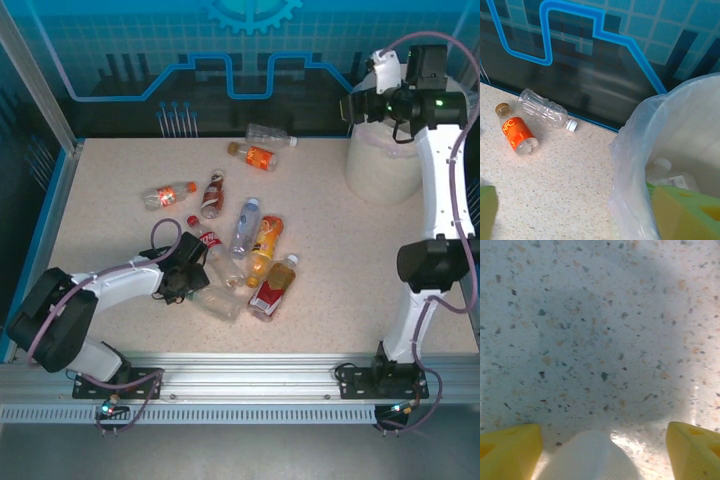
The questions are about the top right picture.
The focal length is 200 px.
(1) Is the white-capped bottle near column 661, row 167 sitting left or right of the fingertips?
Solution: right
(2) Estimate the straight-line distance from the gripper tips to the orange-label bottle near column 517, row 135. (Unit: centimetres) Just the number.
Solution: 37.7
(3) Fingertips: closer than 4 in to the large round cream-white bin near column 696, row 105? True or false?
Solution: False
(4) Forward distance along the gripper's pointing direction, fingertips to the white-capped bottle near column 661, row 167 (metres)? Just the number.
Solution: 0.246
